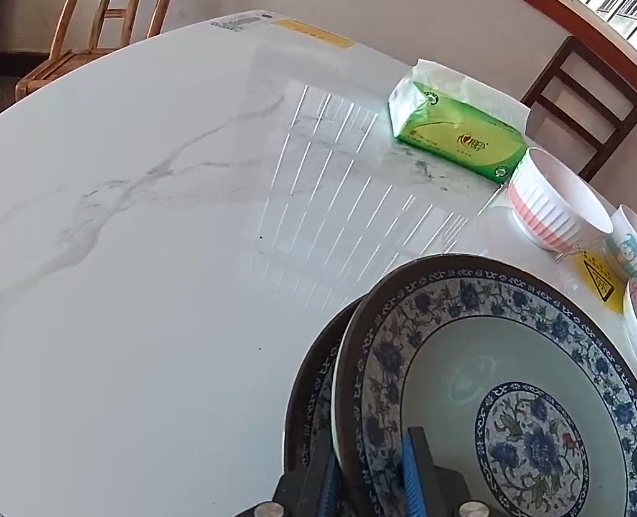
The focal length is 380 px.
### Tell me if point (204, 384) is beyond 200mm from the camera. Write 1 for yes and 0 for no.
0

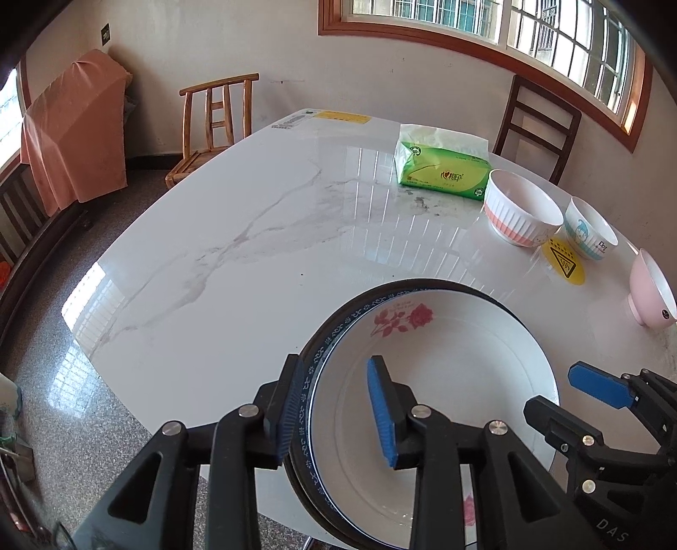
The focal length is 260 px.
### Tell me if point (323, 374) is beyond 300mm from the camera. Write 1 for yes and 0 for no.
0

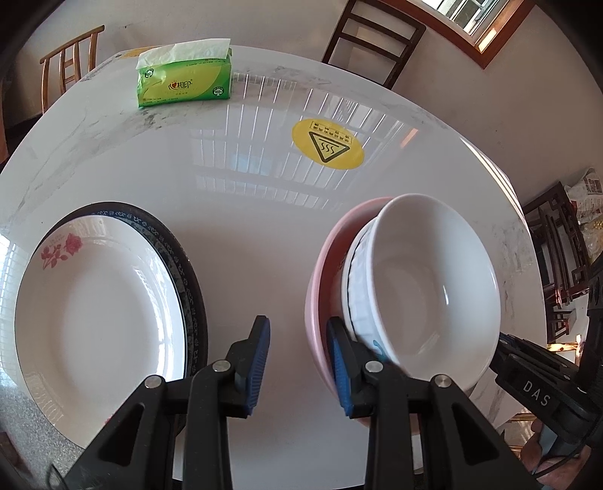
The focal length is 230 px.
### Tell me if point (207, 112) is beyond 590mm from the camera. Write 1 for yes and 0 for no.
0

